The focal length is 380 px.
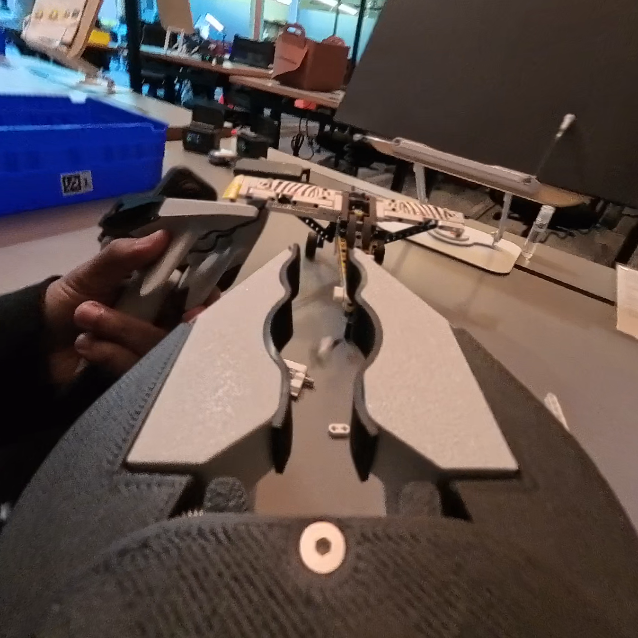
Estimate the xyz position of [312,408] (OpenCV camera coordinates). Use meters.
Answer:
(-0.005, 0.065, 0.295)

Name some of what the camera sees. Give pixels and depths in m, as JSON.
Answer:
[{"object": "blue tray", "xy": [18, 159], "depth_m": 0.429}, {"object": "brick-built plane model", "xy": [350, 210], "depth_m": 0.429}, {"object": "table", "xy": [559, 350], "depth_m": 0.414}, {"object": "white-based stand", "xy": [475, 252], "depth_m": 0.599}]

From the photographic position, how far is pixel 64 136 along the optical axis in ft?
1.479

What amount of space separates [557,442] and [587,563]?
1.9cm

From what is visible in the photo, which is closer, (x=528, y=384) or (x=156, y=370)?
(x=156, y=370)

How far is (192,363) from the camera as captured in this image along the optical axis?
0.085m

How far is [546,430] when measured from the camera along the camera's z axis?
71mm

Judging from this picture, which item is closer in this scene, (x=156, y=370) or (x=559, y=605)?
(x=559, y=605)

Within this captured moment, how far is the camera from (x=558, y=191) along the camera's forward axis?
0.457m

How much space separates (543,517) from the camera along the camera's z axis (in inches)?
2.34

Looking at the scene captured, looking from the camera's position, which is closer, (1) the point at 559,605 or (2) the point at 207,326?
(1) the point at 559,605

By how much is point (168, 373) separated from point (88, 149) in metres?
0.536

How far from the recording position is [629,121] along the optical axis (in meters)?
0.413

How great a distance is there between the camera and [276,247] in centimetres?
50.7

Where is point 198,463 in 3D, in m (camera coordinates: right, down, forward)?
(-0.020, 0.024, 0.067)

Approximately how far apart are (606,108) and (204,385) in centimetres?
56.5

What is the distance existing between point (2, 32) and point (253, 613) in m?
2.179

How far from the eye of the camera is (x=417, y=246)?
0.588 meters
